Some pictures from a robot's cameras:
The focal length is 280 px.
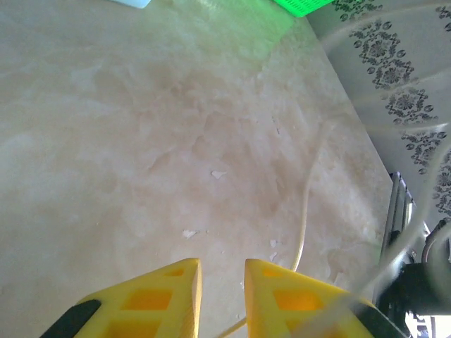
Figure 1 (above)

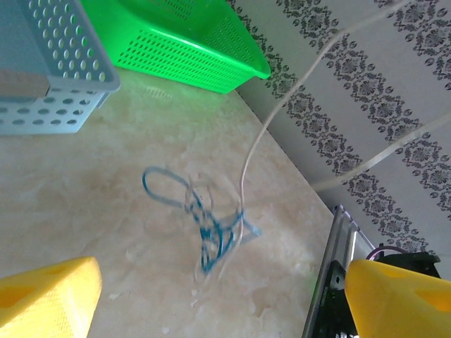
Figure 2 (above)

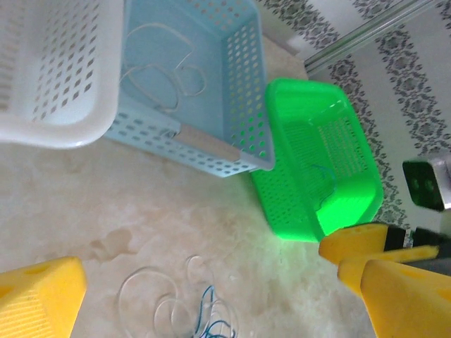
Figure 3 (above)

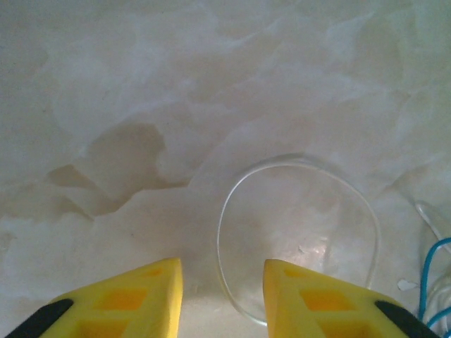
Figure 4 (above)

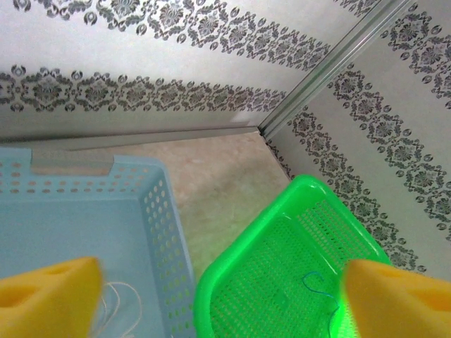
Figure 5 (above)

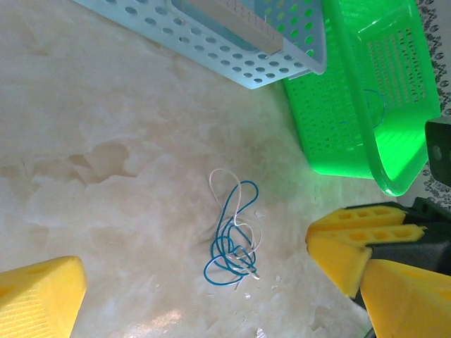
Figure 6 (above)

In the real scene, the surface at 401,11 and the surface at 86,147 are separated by 55.9 cm, point to point.
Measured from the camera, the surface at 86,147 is 18.1 cm away.
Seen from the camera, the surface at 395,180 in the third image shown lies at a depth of 67.7 cm.
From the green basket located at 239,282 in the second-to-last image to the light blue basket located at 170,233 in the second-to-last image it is 15.8 cm.
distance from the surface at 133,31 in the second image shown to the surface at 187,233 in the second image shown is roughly 24.4 cm
